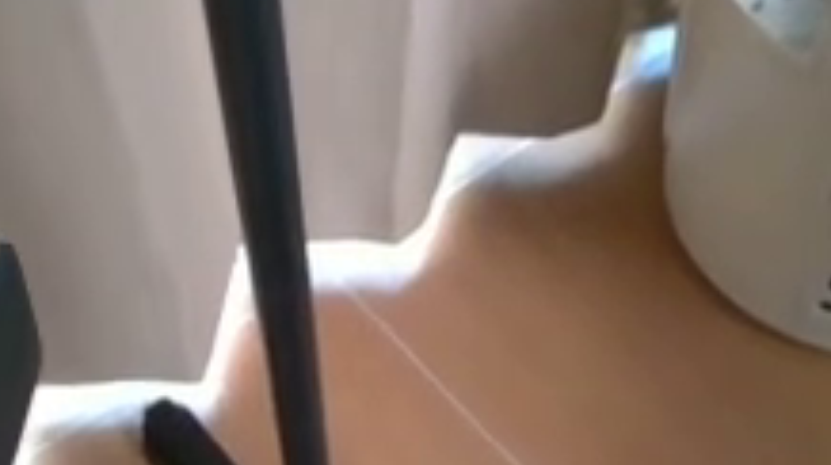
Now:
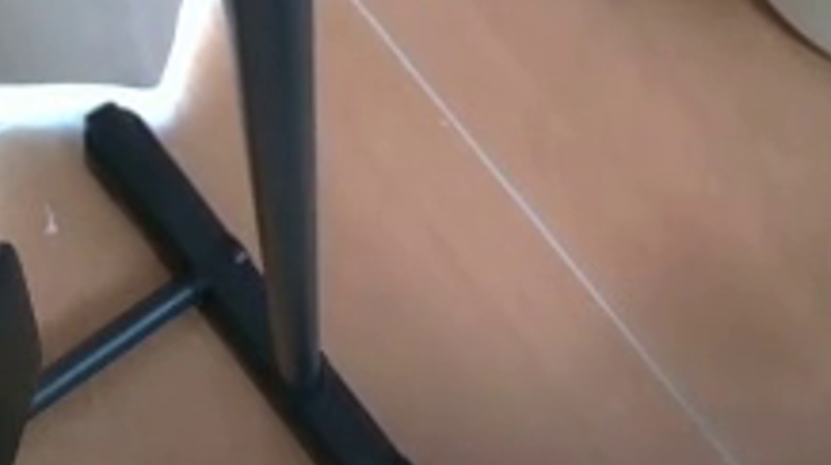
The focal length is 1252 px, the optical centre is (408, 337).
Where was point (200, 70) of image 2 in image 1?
[237, 363]
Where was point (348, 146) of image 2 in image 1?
[367, 429]
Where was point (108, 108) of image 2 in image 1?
[162, 403]
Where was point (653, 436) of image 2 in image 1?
out of view
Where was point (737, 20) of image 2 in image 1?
[696, 311]
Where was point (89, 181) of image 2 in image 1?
out of view
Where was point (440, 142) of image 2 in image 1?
[446, 422]
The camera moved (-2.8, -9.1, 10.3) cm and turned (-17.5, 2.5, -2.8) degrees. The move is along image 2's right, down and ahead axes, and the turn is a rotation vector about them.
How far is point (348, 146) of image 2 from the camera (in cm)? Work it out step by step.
In image 1: (367, 429)
Lens distortion: small
Corrected for the turn = (367, 429) rotated by (17.5, -2.5, 2.8) degrees = (315, 37)
Shift in y = 37 − 146 = -109 px
Pixels from centre = 37 − 337 = -300 px
Depth = (focal length × move down − pixels from centre × move ahead) ÷ shift = (1252 × (-9.1) − (-300) × 10.3) ÷ (-109) = (-11393.2 − (-3090)) ÷ (-109) = -8303.2 ÷ (-109) = 76.2 cm
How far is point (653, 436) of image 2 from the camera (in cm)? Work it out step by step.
In image 1: out of view, so can't triangulate
Estimated depth ≈ 73.6 cm
